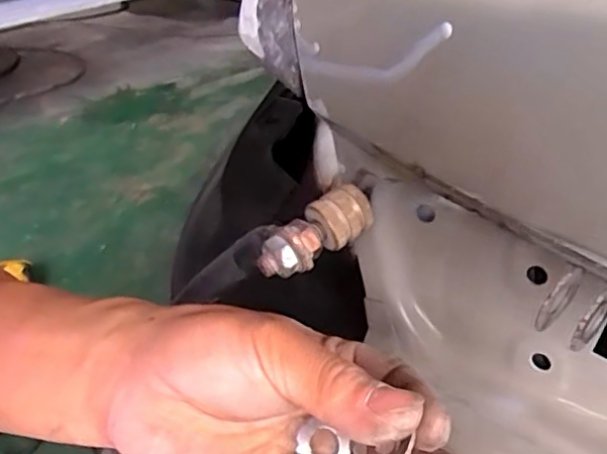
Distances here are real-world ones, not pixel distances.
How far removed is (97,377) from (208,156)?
2.209 meters

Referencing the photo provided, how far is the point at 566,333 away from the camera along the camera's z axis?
244 mm

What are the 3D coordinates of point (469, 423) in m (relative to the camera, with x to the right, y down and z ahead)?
(0.073, 0.087, 0.262)

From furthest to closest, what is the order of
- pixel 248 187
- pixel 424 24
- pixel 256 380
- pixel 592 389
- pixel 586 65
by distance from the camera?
pixel 248 187
pixel 592 389
pixel 256 380
pixel 424 24
pixel 586 65

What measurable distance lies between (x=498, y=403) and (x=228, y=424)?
121 mm

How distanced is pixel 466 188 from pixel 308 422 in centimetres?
11.3

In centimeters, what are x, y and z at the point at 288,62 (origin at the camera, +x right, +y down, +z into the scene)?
(-0.7, -7.6, 27.7)

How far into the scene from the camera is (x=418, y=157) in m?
0.219

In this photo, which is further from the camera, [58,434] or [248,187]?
[248,187]

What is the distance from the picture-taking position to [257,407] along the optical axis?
21.6cm

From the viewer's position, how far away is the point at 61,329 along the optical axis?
263 mm

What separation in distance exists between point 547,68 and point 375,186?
4.63 inches

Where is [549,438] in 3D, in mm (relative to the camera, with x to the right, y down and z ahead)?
(103, 89, 248)

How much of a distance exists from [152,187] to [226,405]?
2214 millimetres

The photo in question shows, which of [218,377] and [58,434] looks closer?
[218,377]

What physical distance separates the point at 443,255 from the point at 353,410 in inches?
4.12

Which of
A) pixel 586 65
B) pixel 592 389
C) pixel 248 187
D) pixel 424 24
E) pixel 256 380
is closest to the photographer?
pixel 586 65

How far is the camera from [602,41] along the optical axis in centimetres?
14.3

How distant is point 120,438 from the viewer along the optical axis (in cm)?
23.0

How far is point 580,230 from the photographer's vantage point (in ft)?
0.581

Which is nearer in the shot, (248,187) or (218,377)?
(218,377)

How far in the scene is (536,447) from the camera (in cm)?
24.6

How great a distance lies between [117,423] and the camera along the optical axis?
0.758 ft
